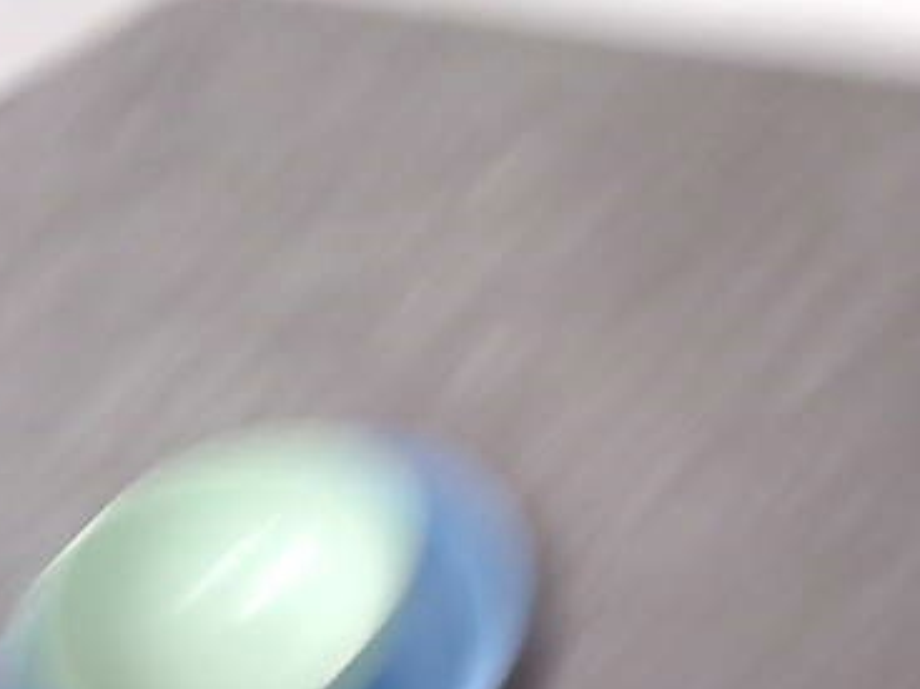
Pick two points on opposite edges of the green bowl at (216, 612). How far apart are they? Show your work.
True size ≈ 14.1 cm
Opposite edges: (33, 632), (412, 576)
Apparent size = √((412 - 33)² + (632 - 576)²) = 383 px
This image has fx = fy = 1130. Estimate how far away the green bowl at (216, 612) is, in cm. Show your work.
Distance = focal length × true size / apparent size = 1130 × 14.1 / 383 = 41.6 cm
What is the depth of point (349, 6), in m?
0.898
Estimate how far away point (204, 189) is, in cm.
72.7
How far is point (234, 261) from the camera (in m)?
0.666
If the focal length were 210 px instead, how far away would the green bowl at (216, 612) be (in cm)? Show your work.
Distance = focal length × true size / apparent size = 210 × 14.1 / 383 = 7.7 cm
